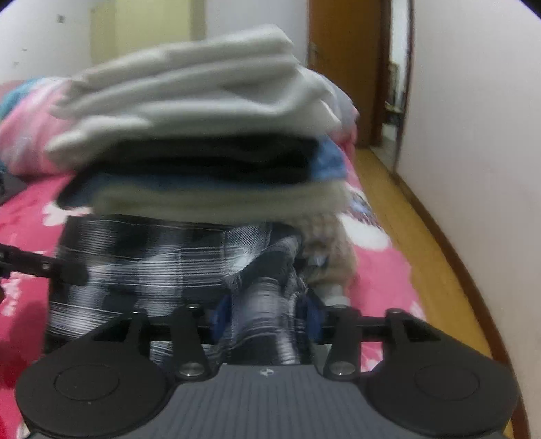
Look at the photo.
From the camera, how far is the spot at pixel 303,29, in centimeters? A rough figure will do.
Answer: 180 cm
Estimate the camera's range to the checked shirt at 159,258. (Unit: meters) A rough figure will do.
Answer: 0.18 m
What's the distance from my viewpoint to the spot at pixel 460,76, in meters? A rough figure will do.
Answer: 0.87 m
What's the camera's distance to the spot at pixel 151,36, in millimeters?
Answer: 1569 mm
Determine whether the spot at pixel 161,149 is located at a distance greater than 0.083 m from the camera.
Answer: Yes
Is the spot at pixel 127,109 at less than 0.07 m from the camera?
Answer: No
